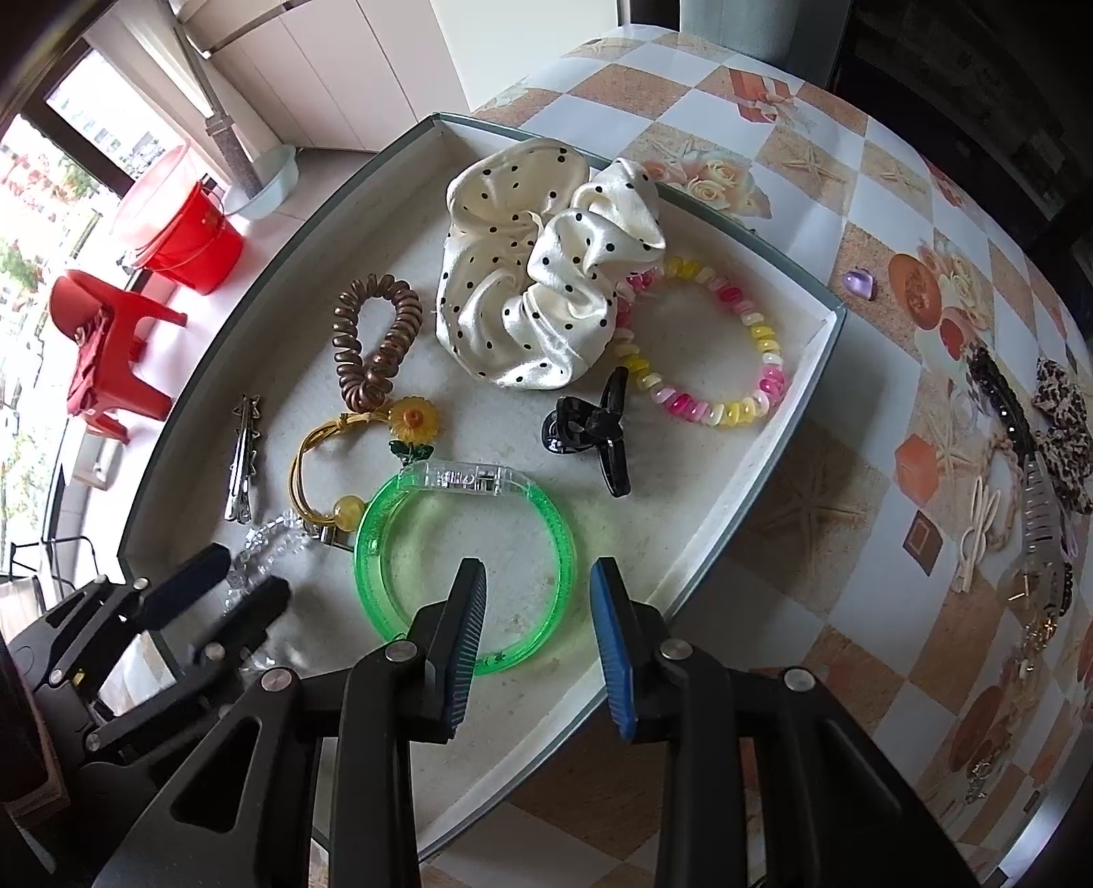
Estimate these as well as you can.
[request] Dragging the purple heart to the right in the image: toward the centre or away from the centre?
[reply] away from the centre
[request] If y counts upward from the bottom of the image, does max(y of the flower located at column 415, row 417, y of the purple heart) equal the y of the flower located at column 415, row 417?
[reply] no
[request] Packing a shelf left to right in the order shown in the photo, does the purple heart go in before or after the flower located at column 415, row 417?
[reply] after
